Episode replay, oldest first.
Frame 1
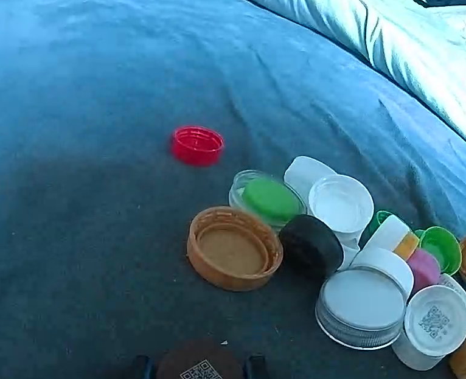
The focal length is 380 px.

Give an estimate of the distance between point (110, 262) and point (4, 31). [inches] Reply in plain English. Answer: Close to 13.3 inches.
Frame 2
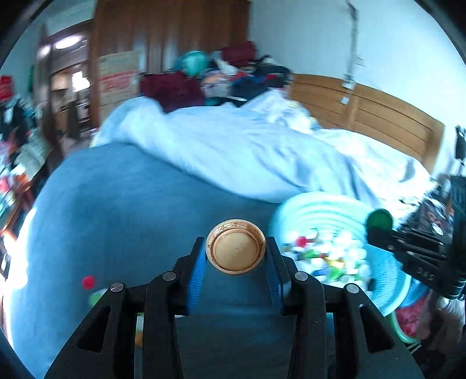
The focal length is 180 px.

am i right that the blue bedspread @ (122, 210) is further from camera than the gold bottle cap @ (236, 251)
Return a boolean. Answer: True
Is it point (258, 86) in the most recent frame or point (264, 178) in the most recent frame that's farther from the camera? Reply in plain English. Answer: It would be point (258, 86) in the most recent frame.
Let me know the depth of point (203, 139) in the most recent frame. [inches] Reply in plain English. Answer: It's 29.9 inches away.
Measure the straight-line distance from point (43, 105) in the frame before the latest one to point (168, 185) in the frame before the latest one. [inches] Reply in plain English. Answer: Roughly 4.6 inches.
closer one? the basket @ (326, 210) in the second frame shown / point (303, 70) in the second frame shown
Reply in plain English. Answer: The basket @ (326, 210) in the second frame shown sits closer.
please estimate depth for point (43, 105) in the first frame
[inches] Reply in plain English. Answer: About 9.1 inches.
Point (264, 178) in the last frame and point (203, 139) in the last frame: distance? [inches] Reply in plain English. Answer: Somewhere around 13.3 inches.
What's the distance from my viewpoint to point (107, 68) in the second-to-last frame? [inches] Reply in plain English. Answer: Roughly 11.7 inches from the viewpoint.
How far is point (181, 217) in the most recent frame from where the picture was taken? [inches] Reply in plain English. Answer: It's 19.3 inches away.
